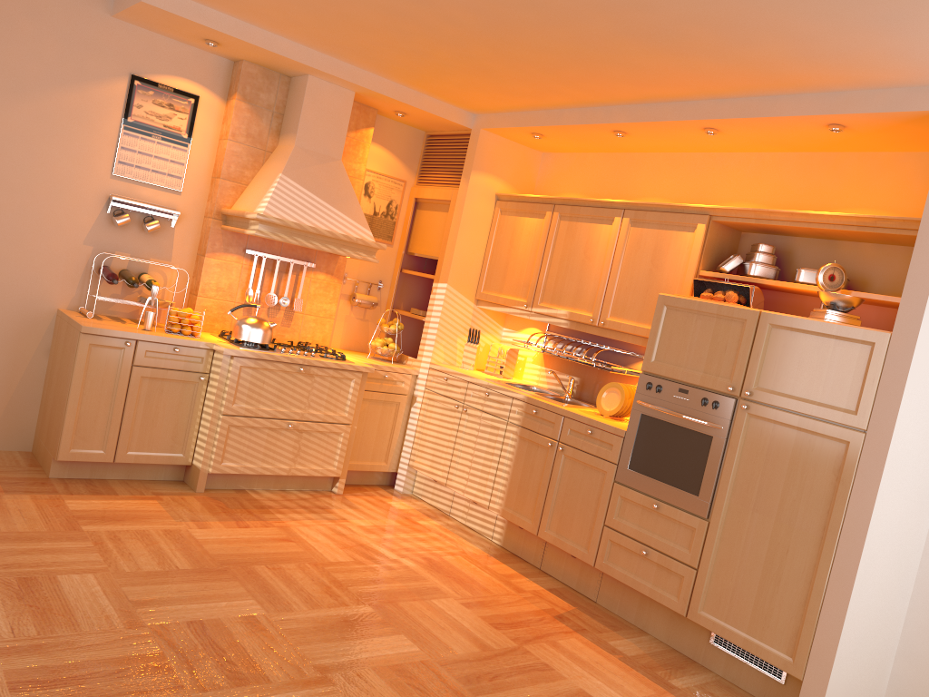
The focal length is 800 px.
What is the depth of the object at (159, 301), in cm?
493.7
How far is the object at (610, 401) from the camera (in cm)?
464.3
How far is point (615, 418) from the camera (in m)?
4.673
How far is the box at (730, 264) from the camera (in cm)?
431.9
